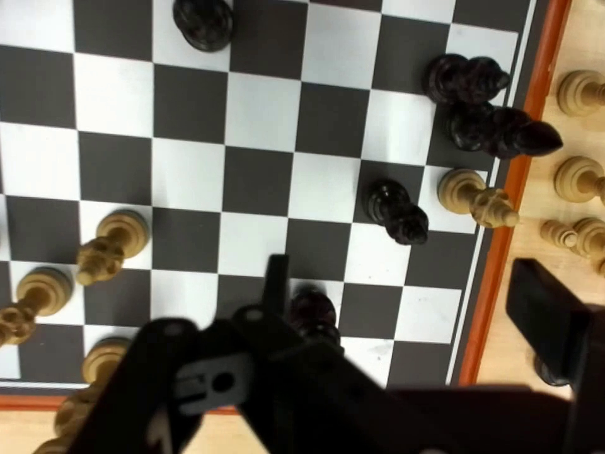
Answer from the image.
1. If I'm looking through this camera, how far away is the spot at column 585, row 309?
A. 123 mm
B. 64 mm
A. 123 mm
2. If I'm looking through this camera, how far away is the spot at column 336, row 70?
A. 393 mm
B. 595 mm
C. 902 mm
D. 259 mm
D. 259 mm
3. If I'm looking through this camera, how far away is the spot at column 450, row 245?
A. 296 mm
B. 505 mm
A. 296 mm
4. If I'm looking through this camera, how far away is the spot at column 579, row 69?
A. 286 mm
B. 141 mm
A. 286 mm
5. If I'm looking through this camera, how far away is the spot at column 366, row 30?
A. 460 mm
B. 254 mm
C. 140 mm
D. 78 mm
B. 254 mm
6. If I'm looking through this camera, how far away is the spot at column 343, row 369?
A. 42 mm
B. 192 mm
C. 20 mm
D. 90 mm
D. 90 mm
